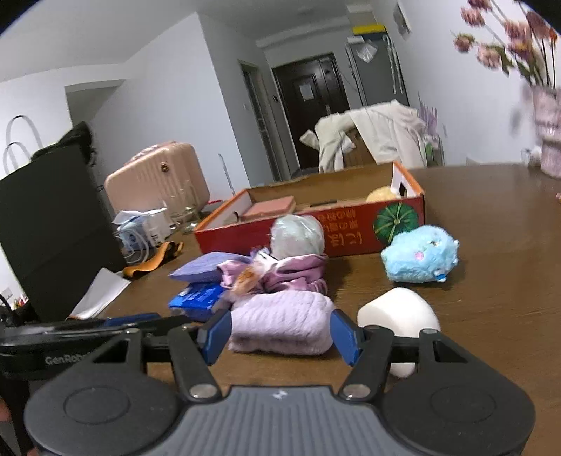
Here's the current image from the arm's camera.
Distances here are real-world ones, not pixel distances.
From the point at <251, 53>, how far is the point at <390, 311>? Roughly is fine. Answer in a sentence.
The point at <390, 311> lies at a distance from the point at <251, 53> of about 4.54 meters.

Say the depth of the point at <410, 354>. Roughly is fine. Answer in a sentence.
The camera depth at the point at <410, 354> is 0.09 meters.

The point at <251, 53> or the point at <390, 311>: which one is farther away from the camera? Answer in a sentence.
From the camera's viewpoint, the farther of the point at <251, 53> and the point at <390, 311> is the point at <251, 53>.

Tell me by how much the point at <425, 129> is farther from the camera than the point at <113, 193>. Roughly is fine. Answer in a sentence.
From the viewpoint, the point at <425, 129> is farther than the point at <113, 193> by approximately 0.25 meters.

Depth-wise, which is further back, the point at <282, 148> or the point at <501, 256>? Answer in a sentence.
Checking the point at <282, 148> against the point at <501, 256>, the farther from the camera turns out to be the point at <282, 148>.

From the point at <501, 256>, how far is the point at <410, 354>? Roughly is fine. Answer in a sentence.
The segment joining the point at <501, 256> and the point at <410, 354> has a length of 0.26 meters.

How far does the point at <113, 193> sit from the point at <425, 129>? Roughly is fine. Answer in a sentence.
In the real scene, the point at <425, 129> and the point at <113, 193> are separated by 1.26 meters, point to point.

